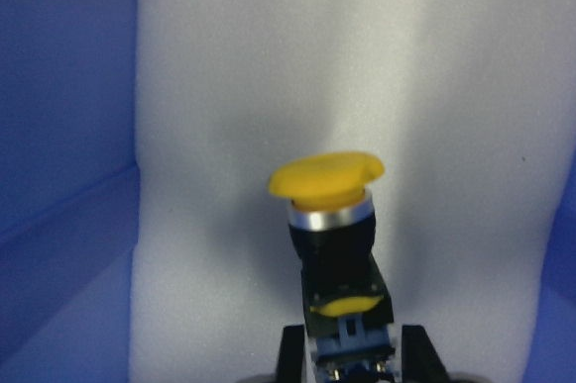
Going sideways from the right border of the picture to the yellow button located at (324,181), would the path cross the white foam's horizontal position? Yes
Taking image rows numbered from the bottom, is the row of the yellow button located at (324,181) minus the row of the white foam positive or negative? Negative
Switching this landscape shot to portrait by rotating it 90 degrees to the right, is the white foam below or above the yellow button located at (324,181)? Below
